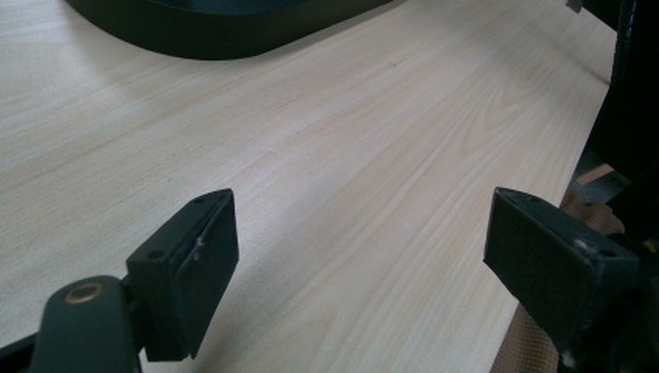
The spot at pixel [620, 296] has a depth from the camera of 6 centimetres.
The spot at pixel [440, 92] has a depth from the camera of 25 centimetres.
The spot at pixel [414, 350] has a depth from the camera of 14 centimetres.
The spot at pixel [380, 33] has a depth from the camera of 26 centimetres.
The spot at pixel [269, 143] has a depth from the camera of 17 centimetres.
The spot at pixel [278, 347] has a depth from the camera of 13 centimetres.
